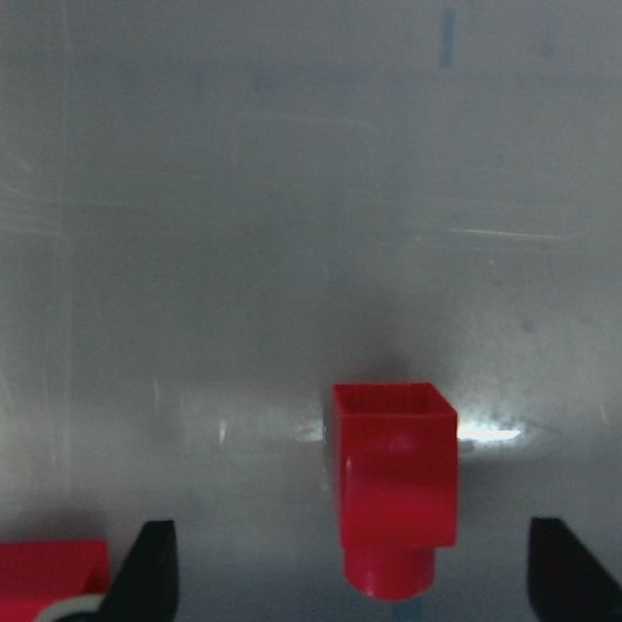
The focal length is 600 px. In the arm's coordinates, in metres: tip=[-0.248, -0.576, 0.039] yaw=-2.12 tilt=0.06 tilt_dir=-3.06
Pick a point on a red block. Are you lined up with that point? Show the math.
Red block: pixel (397, 456)
Going straight down, the gripper lands at: (355, 528)
Offset right in the picture ~ 0.011 m
Offset up in the picture ~ 0.021 m
Picture right, in the arm's axes = (cos(yaw), sin(yaw)) = (cos(-2.12), sin(-2.12)) = (-0.522, -0.853)
Picture up, in the arm's axes = (-sin(yaw), cos(yaw)) = (0.853, -0.522)
Move = offset right * picture right + offset up * picture up = 0.011 * (-0.522, -0.853) + 0.021 * (0.853, -0.522) = (0.012, -0.020) m
Target = tip + move = (-0.248, -0.576) + (0.012, -0.020) = (-0.236, -0.596) m
Length of the move = sqrt(0.012**2 + (-0.020)**2) = 0.023 m
Lined up (within 0.02 m)? 0.023 >= 0.02, so no
